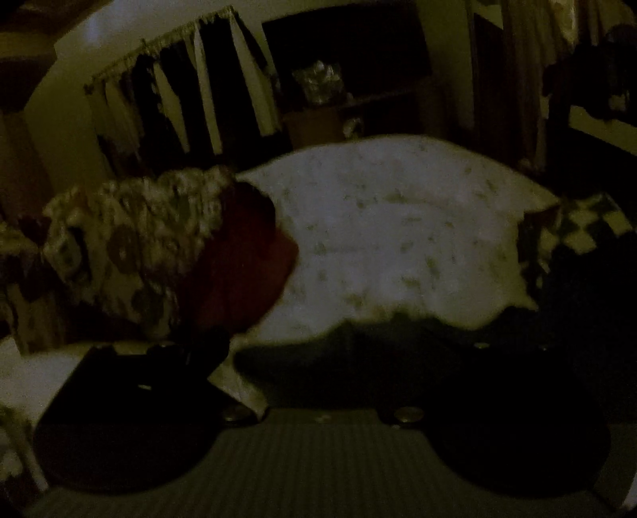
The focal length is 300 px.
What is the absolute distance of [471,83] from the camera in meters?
1.63

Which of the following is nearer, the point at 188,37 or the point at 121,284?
the point at 121,284

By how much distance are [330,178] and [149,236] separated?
0.55 m

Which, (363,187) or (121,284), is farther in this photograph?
(363,187)

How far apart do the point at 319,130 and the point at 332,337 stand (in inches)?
60.91

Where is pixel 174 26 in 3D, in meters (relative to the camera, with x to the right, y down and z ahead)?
(-0.964, -1.447, 1.244)

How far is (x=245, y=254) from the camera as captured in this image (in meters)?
0.52

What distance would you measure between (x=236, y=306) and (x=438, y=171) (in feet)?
1.90

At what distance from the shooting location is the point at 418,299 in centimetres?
42.4

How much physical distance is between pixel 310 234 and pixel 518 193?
0.49m

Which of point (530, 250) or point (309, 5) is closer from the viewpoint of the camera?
point (530, 250)

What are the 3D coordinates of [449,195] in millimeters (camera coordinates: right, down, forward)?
(272, -135, 610)

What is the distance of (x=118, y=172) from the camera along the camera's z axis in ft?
4.96

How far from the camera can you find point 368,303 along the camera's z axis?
0.46m

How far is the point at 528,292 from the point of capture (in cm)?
36.7

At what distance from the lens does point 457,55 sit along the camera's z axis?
5.256 feet

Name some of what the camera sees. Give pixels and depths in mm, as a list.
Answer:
- white floral pillow [397, 231]: 567 mm
- patterned cushion [131, 239]: 368 mm

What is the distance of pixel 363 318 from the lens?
443mm
